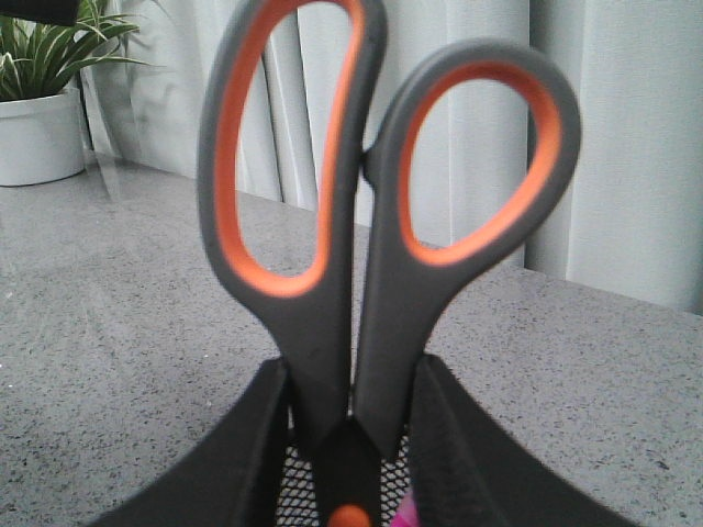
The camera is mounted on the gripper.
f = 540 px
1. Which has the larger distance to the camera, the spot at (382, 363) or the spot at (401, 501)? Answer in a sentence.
It's the spot at (401, 501).
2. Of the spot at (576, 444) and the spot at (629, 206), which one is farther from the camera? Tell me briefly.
the spot at (629, 206)
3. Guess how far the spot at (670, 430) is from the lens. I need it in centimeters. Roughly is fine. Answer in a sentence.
That's 29 centimetres.
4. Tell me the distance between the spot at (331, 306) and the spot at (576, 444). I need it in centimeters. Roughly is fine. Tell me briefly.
Close to 24 centimetres.
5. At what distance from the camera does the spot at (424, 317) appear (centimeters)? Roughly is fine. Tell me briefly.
Roughly 10 centimetres from the viewpoint.
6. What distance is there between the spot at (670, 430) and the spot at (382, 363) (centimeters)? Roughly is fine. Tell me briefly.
26 centimetres
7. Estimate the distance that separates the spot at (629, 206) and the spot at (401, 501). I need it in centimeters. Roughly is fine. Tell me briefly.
33 centimetres or so.
